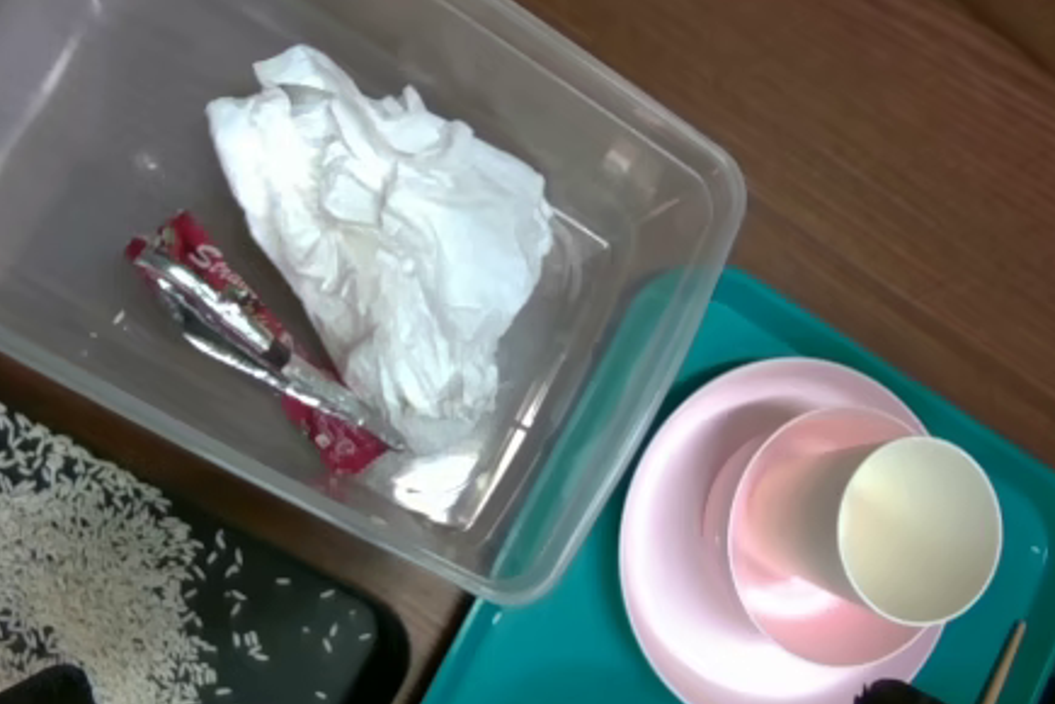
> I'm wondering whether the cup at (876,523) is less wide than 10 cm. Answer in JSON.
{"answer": true}
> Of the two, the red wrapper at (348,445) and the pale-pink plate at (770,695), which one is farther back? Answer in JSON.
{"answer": "pale-pink plate"}
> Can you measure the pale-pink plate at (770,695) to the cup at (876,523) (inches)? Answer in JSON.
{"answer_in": 4.6}
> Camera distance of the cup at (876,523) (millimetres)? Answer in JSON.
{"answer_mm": 327}
